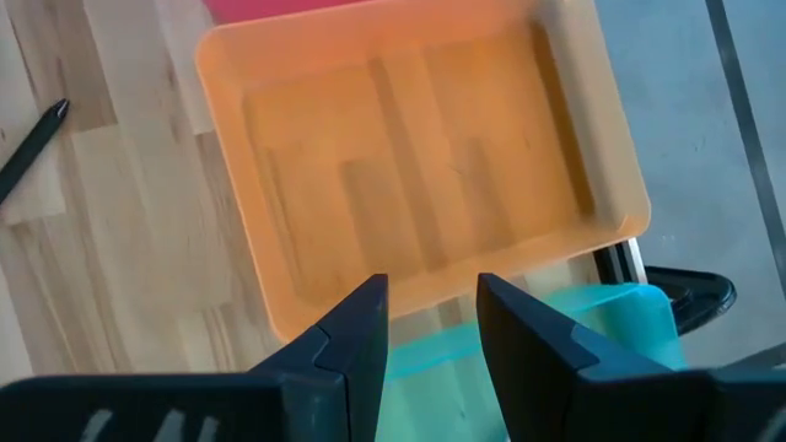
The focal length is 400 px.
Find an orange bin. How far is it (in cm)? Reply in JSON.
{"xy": [432, 166], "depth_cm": 31.0}
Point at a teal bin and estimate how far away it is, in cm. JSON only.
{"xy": [440, 407], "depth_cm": 30.5}
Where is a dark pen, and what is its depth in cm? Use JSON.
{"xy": [22, 158], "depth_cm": 25.3}
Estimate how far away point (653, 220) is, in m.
1.298
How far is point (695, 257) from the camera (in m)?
1.326
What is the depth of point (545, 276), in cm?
32.5
